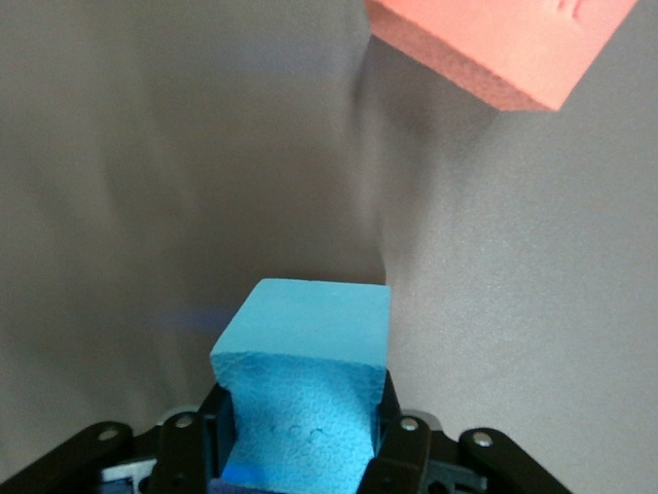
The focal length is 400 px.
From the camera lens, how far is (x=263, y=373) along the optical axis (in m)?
0.128

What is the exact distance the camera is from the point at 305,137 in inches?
6.58

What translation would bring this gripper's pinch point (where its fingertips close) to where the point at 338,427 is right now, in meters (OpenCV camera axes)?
(0.012, -0.005, -0.034)

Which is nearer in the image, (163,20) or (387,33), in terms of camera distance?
(387,33)

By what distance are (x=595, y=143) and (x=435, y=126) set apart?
0.062 metres

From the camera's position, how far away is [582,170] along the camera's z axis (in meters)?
0.157

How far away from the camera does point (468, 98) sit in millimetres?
154

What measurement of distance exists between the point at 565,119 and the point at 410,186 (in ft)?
0.208

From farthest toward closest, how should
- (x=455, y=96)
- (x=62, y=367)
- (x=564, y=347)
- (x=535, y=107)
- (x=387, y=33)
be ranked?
(x=62, y=367)
(x=564, y=347)
(x=455, y=96)
(x=387, y=33)
(x=535, y=107)

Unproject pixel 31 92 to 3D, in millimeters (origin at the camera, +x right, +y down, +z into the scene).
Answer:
(-134, -71, 176)

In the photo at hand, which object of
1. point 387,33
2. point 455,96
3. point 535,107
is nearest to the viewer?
point 535,107

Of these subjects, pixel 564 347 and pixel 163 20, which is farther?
pixel 564 347

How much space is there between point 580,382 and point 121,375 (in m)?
0.238

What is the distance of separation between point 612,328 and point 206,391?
20.3cm

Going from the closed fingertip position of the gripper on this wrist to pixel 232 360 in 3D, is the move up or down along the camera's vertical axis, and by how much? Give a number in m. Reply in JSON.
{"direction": "up", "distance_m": 0.027}

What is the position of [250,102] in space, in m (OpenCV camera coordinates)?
(-0.034, -0.062, 0.165)

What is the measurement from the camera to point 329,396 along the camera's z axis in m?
0.127

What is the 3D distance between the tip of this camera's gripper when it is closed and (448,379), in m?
0.074

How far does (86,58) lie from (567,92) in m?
0.182

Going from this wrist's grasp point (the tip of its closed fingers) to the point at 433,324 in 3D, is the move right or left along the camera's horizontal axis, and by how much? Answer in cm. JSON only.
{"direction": "right", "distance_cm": 5.8}

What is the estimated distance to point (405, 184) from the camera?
0.168 m

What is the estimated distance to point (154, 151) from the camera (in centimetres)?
17.8

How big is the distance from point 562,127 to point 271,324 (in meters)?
0.134

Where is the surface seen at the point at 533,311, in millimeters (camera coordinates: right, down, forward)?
(90, 27, 178)

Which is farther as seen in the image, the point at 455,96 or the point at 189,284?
the point at 189,284

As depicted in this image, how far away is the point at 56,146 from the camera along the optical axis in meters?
0.183

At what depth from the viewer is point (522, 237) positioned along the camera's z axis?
16.8cm
